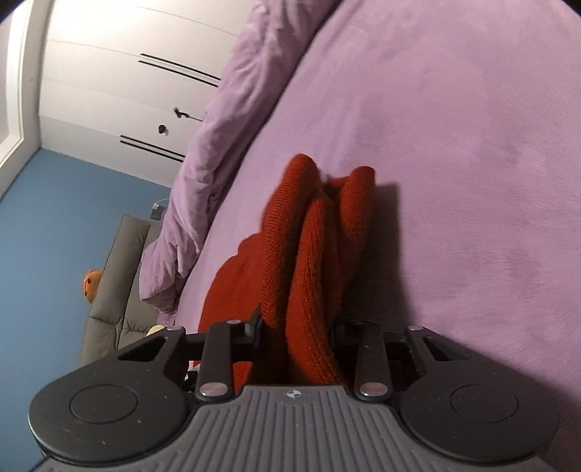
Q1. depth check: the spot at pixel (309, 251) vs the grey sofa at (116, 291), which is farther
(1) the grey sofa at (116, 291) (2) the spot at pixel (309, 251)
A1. (1)

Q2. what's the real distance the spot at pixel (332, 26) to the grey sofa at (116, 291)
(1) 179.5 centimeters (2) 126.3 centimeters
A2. (1)

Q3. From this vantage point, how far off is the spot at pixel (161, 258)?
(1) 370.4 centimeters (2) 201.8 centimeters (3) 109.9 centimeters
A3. (3)

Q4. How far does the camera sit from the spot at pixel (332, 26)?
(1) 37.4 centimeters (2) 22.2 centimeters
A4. (1)

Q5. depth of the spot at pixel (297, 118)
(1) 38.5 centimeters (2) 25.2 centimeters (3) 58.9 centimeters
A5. (1)

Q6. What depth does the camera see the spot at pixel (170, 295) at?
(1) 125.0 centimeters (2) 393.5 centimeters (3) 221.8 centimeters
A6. (1)

